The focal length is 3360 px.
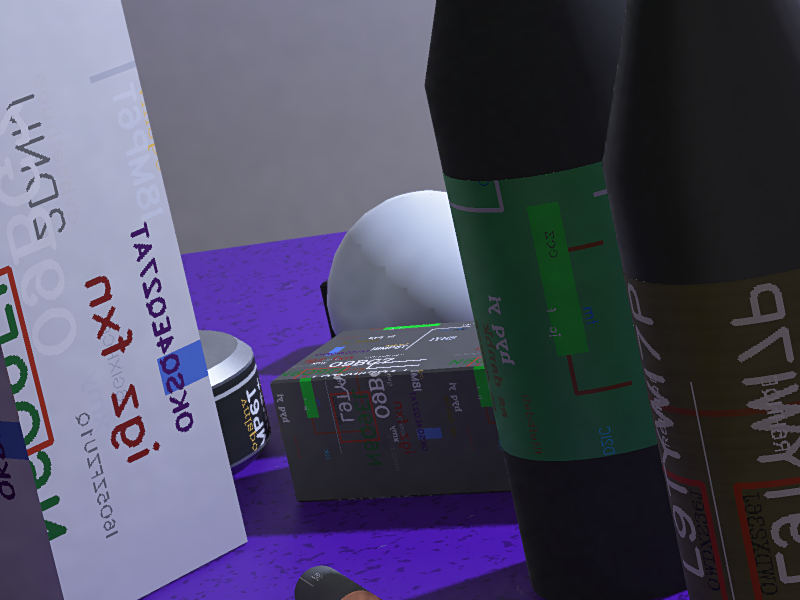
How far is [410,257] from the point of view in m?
1.053

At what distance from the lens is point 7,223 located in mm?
913

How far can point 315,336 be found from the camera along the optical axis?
1200 millimetres

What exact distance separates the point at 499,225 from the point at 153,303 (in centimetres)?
14.4

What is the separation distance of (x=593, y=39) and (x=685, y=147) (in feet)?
0.467

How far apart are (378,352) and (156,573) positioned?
10.2cm

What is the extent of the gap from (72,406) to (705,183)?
0.944 feet

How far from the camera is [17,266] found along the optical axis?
916 millimetres

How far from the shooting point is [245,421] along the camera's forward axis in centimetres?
105.2

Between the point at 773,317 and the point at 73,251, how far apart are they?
28.6 centimetres

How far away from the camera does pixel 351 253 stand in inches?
41.98

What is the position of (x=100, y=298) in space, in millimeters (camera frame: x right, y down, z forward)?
(-84, 0, 938)

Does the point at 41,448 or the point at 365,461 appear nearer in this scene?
the point at 41,448

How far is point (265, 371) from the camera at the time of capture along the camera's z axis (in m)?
1.167

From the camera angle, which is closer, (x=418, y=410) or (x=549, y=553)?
(x=549, y=553)

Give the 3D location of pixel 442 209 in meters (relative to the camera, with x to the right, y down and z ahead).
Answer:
(0.013, -0.029, 1.064)

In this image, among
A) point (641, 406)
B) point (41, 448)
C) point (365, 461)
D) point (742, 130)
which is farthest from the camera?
point (365, 461)

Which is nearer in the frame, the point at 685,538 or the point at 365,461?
the point at 685,538

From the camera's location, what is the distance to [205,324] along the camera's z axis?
1.252 meters

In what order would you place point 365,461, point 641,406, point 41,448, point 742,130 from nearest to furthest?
point 742,130 → point 641,406 → point 41,448 → point 365,461

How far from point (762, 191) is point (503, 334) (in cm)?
17.4

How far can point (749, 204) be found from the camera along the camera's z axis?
694 mm

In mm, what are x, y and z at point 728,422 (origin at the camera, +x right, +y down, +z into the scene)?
(69, 26, 709)
